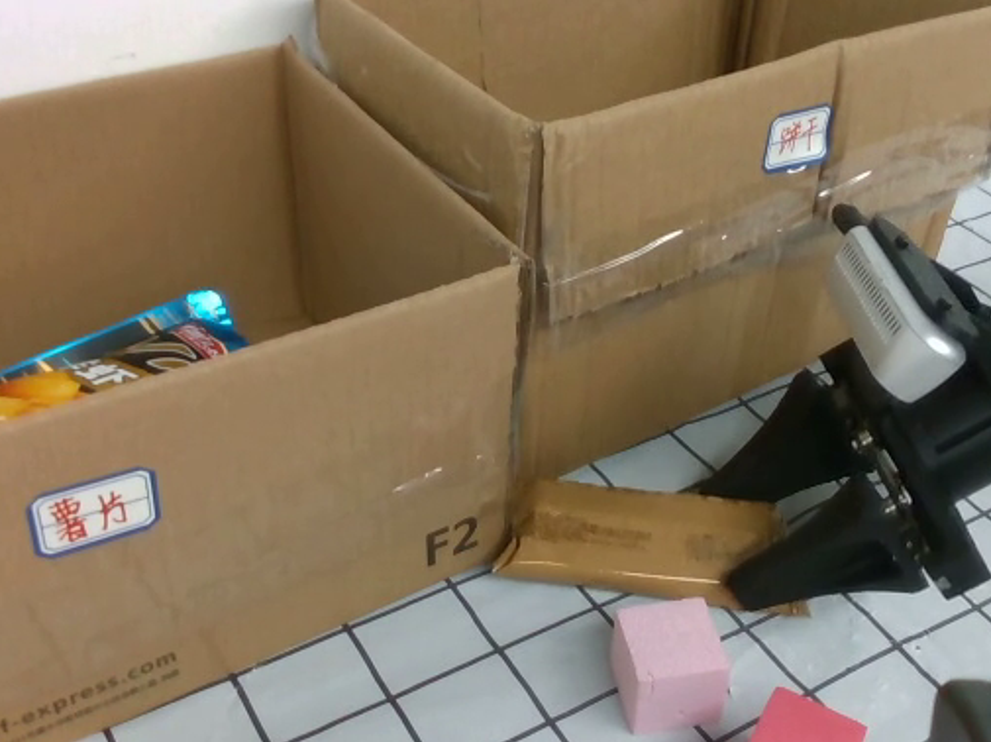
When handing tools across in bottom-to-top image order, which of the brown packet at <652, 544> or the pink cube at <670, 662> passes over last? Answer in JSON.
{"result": "the brown packet"}
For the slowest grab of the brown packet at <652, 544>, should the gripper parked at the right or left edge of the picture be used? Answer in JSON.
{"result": "left"}
